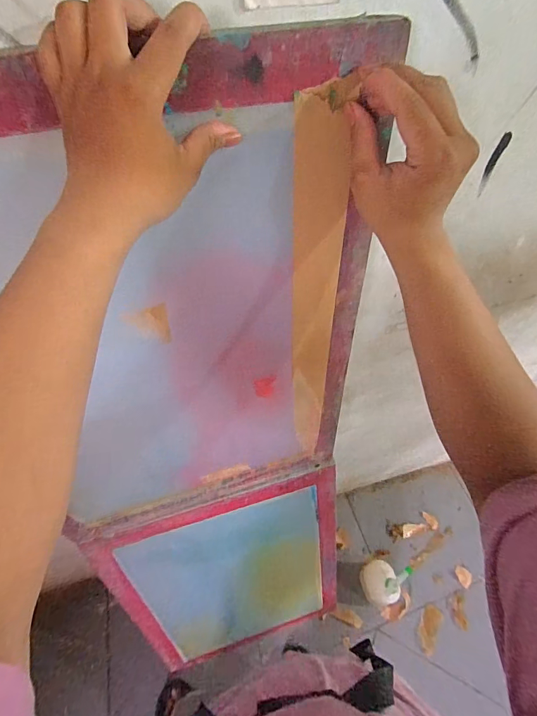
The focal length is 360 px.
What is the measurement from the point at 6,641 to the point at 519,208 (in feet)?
1.803

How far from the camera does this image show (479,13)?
0.221 m

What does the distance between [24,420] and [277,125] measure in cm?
22.5

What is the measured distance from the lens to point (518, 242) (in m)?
0.447

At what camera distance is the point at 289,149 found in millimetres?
237

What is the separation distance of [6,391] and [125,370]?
19.6 cm

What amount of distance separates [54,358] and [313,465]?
1.988ft

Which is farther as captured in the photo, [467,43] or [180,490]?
[180,490]

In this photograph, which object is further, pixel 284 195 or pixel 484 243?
pixel 484 243

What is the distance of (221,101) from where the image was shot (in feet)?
0.671

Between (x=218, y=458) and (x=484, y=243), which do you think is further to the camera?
(x=218, y=458)

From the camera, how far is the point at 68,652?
102.0 cm

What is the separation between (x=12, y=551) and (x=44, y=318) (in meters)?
0.099

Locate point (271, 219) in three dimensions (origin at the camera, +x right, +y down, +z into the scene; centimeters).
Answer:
(0.2, -11.7, 28.3)

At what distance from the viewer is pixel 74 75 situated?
0.160 meters

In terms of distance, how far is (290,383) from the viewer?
0.477 meters

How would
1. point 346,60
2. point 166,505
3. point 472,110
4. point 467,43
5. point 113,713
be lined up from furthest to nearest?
point 113,713 → point 166,505 → point 472,110 → point 467,43 → point 346,60

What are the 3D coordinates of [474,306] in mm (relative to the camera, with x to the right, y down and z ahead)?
(152, -40, 258)

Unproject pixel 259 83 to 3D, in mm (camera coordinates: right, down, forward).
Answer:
(-6, -173, 203)

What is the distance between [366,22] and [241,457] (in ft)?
1.867

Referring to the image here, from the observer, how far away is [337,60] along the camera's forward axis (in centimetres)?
20.2

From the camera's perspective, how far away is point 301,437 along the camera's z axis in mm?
608

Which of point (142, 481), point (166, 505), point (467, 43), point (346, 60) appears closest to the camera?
point (346, 60)
